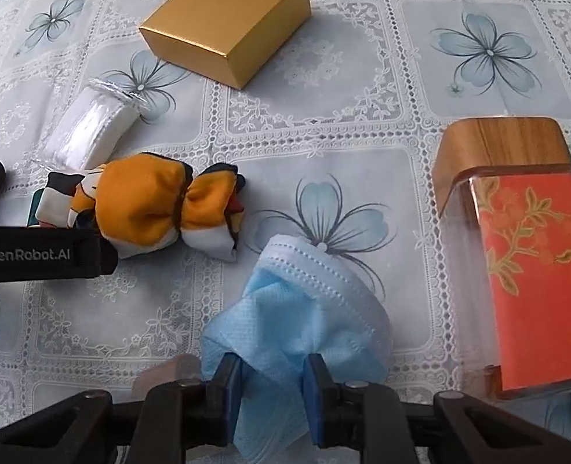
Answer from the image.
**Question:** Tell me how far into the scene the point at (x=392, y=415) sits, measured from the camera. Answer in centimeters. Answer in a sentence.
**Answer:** The camera sees the point at (x=392, y=415) at a depth of 8.2 centimeters.

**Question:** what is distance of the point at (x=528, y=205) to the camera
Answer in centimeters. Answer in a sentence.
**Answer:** Measured from the camera, the point at (x=528, y=205) is 16.0 centimeters away.

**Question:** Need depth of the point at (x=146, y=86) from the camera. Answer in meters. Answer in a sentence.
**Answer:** The point at (x=146, y=86) lies at roughly 0.302 meters from the camera.

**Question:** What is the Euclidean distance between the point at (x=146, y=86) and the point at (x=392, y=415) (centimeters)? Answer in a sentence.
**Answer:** Between the point at (x=146, y=86) and the point at (x=392, y=415), the distance is 29.3 centimeters.

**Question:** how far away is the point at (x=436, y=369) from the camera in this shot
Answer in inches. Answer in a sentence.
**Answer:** The z-distance from the camera to the point at (x=436, y=369) is 8.0 inches.

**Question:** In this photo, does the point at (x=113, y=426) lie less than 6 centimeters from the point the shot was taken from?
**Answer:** Nope.

